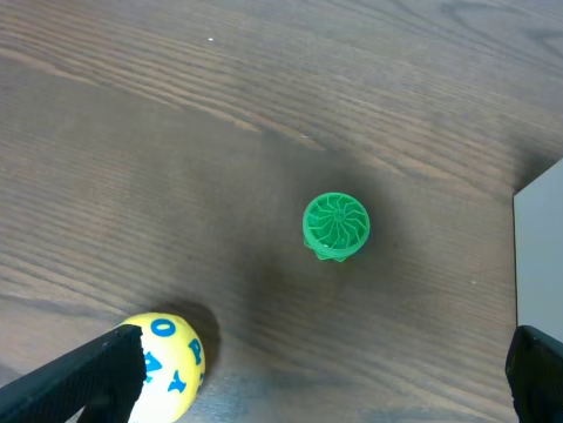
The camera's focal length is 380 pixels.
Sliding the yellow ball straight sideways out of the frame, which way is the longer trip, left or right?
right
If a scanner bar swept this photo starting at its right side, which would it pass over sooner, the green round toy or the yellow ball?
the green round toy
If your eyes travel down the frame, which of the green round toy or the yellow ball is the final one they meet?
the yellow ball
